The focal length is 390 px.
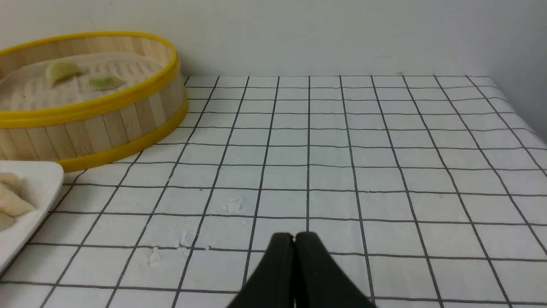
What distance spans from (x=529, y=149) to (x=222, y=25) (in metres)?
0.412

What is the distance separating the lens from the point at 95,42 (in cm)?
57.1

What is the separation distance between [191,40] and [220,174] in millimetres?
278

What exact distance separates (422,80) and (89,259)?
46.8 cm

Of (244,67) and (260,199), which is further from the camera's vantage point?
(244,67)

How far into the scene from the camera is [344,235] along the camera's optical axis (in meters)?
0.310

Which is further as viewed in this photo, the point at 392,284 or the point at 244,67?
the point at 244,67

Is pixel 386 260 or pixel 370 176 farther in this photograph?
pixel 370 176

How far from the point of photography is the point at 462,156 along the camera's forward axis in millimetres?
399

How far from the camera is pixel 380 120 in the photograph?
1.529 feet

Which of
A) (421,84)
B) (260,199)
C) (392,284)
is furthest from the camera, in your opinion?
(421,84)

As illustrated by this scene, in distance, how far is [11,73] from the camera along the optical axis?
52.6cm

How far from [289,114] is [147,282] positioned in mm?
272

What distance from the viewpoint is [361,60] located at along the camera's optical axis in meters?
0.566

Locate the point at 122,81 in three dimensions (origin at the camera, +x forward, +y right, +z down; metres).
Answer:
(0.508, -0.208, -0.104)

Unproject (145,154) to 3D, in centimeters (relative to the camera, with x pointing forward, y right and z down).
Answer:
(42.4, -14.8, -0.7)

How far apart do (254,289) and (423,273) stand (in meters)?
0.234

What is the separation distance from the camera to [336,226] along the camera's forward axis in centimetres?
31.8

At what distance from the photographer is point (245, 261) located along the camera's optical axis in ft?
0.954

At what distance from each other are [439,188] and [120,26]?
1.589ft

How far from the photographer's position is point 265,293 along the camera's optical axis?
8.1 centimetres

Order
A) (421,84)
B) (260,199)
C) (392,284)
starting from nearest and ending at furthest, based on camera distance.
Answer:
(392,284), (260,199), (421,84)

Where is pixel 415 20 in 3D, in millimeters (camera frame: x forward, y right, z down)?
(527, 181, -190)
